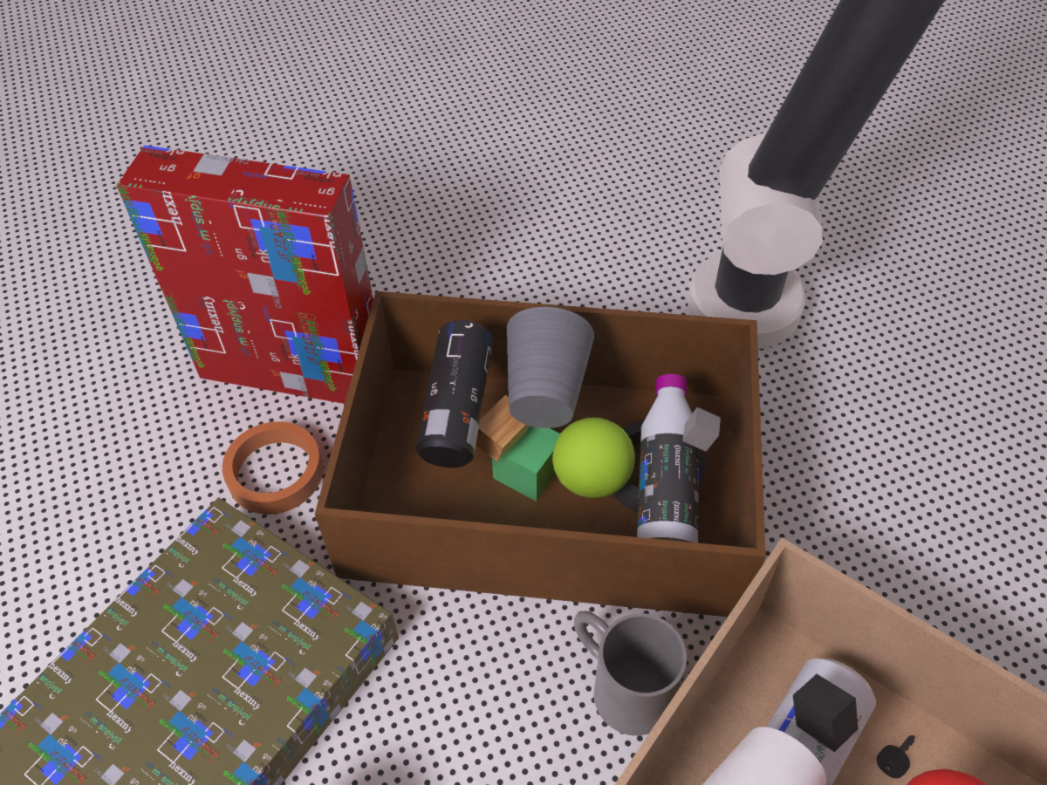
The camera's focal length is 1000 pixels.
Q1. Of the block at x=825, y=712 and the can at x=455, y=394, which is a longer way from the camera?
A) the can B) the block
A1. A

Q2. What's the distance from my viewpoint to the key at x=895, y=759?
A) 9.4 inches B) 17.6 inches C) 32.8 inches
A2. C

Q3. Does the surface at x=806, y=269 appear deeper in the image than the surface at x=326, y=684?
A) No B) Yes
A3. B

Q4. Kindly provide the distance between the block at x=825, y=712 and the can at x=455, y=394.
A) 69.6 inches B) 16.0 inches C) 33.3 inches
A4. B

Q5. For this image, is the surface at x=732, y=724 less than 50 inches away from the camera?
A) Yes B) No
A5. A

Q6. What is the Euclidean distance between the key at x=895, y=759 and the surface at x=732, y=724?
A) 11.0 inches B) 1.2 inches C) 2.6 inches D) 5.3 inches
A6. D

Q7. Of the surface at x=681, y=716 and the surface at x=770, y=131, which lies nearer to the camera?
A) the surface at x=770, y=131 B) the surface at x=681, y=716
A7. B

